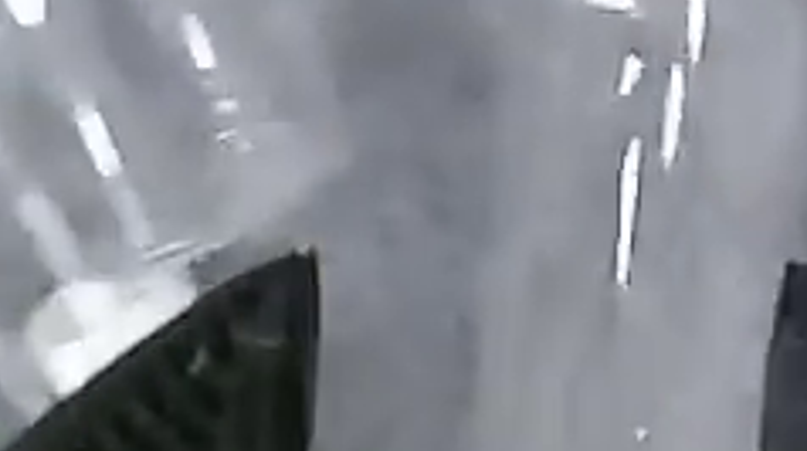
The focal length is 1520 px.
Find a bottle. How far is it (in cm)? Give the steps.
Location: (652, 103)
Edges: (501, 198), (795, 221)
Size in the image = sqrt((795 - 501)^2 + (221 - 198)^2) = 295 px
Actual size: about 4.4 cm
Depth = focal length * actual size / size in the image = 1520 * 4.4 / 295 = 22.7 cm
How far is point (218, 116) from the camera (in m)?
0.22
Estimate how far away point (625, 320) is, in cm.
23.3
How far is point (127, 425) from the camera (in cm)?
11.2
